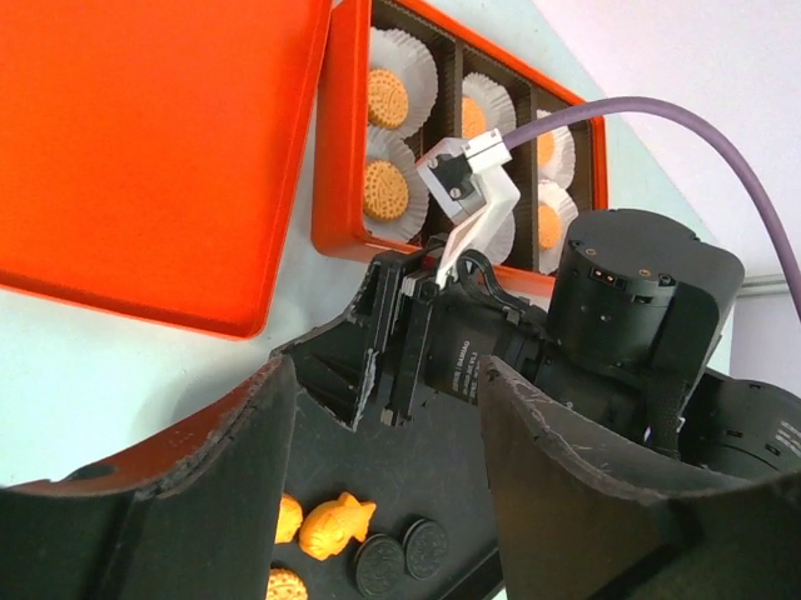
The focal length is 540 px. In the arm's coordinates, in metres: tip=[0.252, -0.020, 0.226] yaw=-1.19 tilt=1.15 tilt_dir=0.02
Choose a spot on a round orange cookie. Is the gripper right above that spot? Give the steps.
Round orange cookie: pixel (386, 194)
Going straight down, the gripper lands at: (156, 371)
Gap right in the image ≈ 0.159 m
Gap up in the image ≈ 0.139 m
Image right, in the arm's axes = (cos(yaw), sin(yaw)) = (cos(-1.19), sin(-1.19)) = (0.372, -0.928)
Image up, in the arm's axes = (-sin(yaw), cos(yaw)) = (0.928, 0.372)
Move = gap right · image right + gap up · image up = 0.159 · (0.372, -0.928) + 0.139 · (0.928, 0.372) = (0.188, -0.096) m
Target = tip + move = (0.252, -0.020) + (0.188, -0.096) = (0.440, -0.116) m
Distance to move = √(0.188² + (-0.096)²) = 0.211 m
Lined up (within 0.02 m)? 0.211 ≥ 0.02, so no
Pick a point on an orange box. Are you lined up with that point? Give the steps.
Orange box: pixel (463, 53)
Going straight down, the gripper lands at: (156, 371)
Gap right in the image ≈ 0.223 m
Gap up in the image ≈ 0.272 m
Image right, in the arm's axes = (cos(yaw), sin(yaw)) = (cos(-1.19), sin(-1.19)) = (0.372, -0.928)
Image up, in the arm's axes = (-sin(yaw), cos(yaw)) = (0.928, 0.372)
Move = gap right · image right + gap up · image up = 0.223 · (0.372, -0.928) + 0.272 · (0.928, 0.372) = (0.335, -0.106) m
Target = tip + move = (0.252, -0.020) + (0.335, -0.106) = (0.587, -0.126) m
Distance to move = √(0.335² + (-0.106)²) = 0.351 m
Lined up (within 0.02 m)? 0.351 ≥ 0.02, so no
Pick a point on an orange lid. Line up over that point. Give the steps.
Orange lid: pixel (88, 171)
Going straight down, the gripper lands at: (156, 371)
Gap right in the image ≈ -0.044 m
Gap up in the image ≈ 0.113 m
Image right, in the arm's axes = (cos(yaw), sin(yaw)) = (cos(-1.19), sin(-1.19)) = (0.372, -0.928)
Image up, in the arm's axes = (-sin(yaw), cos(yaw)) = (0.928, 0.372)
Move = gap right · image right + gap up · image up = -0.044 · (0.372, -0.928) + 0.113 · (0.928, 0.372) = (0.088, 0.083) m
Target = tip + move = (0.252, -0.020) + (0.088, 0.083) = (0.340, 0.063) m
Distance to move = √(0.088² + 0.083²) = 0.121 m
Lined up to begin with (within 0.02 m)? 0.121 ≥ 0.02, so no
